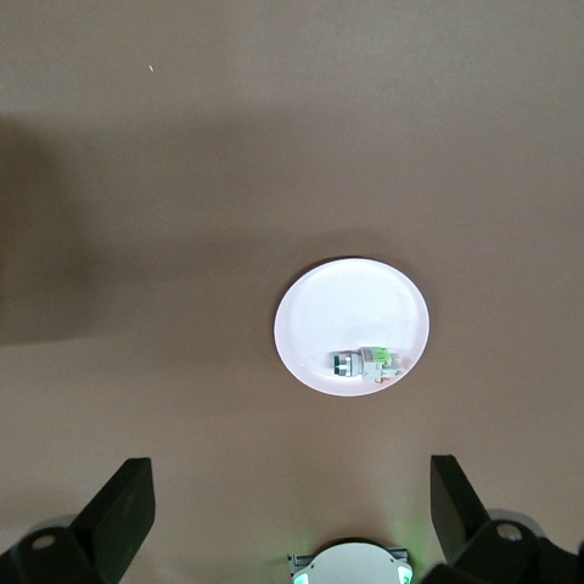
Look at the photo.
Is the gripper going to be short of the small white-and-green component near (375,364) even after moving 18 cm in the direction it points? Yes.
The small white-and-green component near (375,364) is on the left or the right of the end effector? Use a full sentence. Compared with the jaws, the small white-and-green component near (375,364) is off to the right.
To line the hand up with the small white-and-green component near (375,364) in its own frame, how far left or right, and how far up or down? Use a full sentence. The gripper should go 7.9 cm to the right and 7.3 cm down.
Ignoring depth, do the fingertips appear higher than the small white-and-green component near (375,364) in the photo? No.
